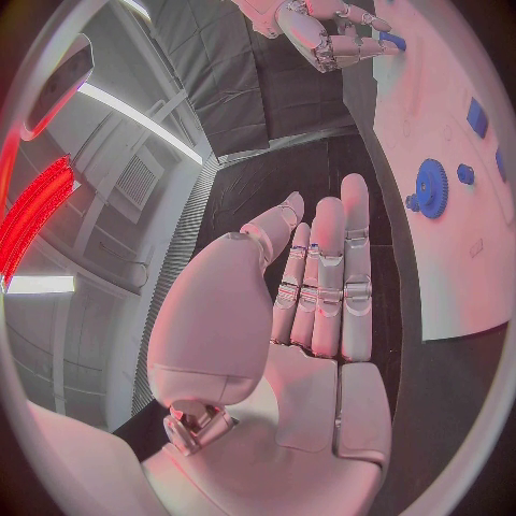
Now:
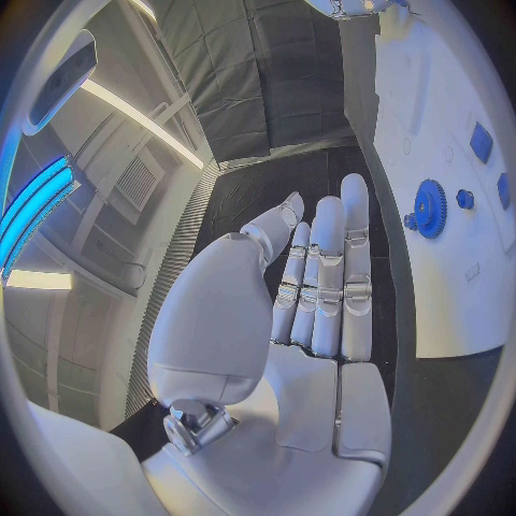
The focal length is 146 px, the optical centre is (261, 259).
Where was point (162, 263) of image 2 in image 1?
[165, 260]
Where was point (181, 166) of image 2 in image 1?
[180, 162]
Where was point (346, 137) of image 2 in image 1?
[346, 126]
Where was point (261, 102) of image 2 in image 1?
[259, 94]
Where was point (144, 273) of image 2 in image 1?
[147, 271]
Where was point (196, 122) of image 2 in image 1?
[193, 117]
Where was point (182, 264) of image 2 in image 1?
[184, 261]
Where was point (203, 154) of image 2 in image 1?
[202, 149]
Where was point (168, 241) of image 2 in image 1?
[169, 238]
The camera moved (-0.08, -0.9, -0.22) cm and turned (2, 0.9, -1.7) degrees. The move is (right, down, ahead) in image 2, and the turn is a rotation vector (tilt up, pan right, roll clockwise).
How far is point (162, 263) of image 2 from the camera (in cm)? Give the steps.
Match in image 1: (165, 260)
Lens distortion: too large to triangulate
Depth ≈ 118.1 cm
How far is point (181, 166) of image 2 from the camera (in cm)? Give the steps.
Match in image 1: (180, 162)
Lens distortion: too large to triangulate
Depth ≈ 200.9 cm
